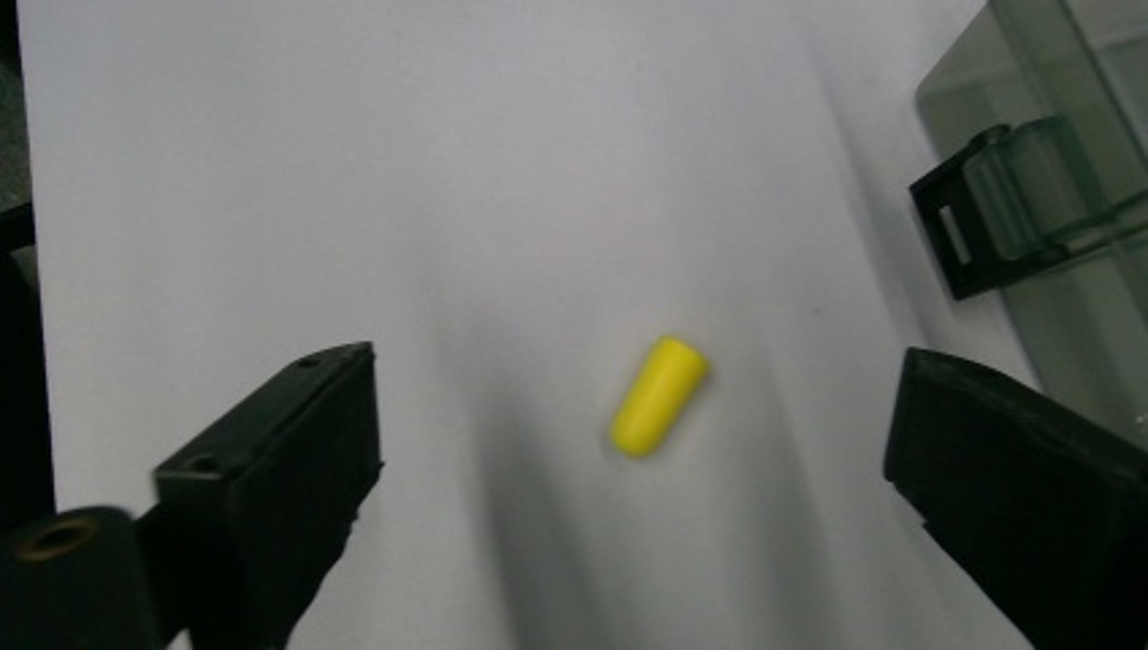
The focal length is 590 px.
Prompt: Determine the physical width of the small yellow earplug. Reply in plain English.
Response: It's about 1.1 centimeters across.

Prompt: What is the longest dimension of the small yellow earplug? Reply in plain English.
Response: close to 2.5 centimeters

